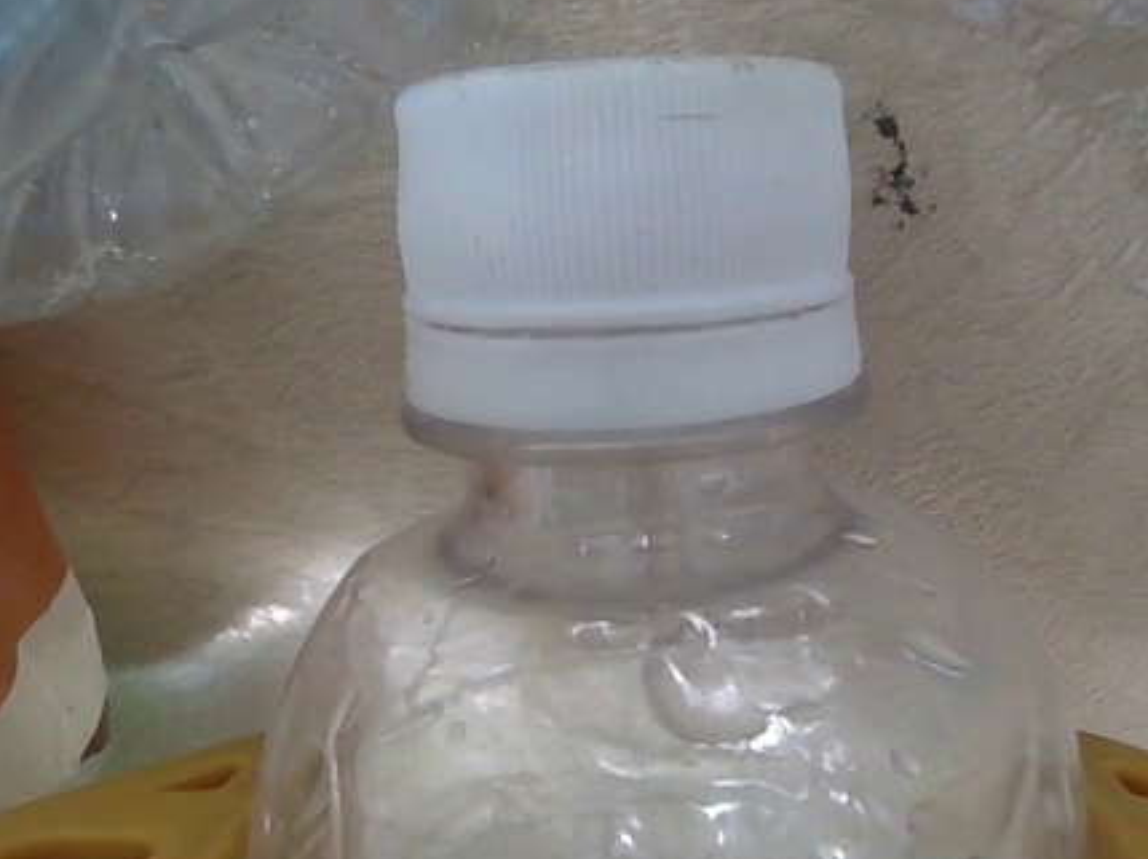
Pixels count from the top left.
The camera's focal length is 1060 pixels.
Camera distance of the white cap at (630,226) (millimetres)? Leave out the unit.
61

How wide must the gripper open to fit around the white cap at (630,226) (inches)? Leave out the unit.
1.1

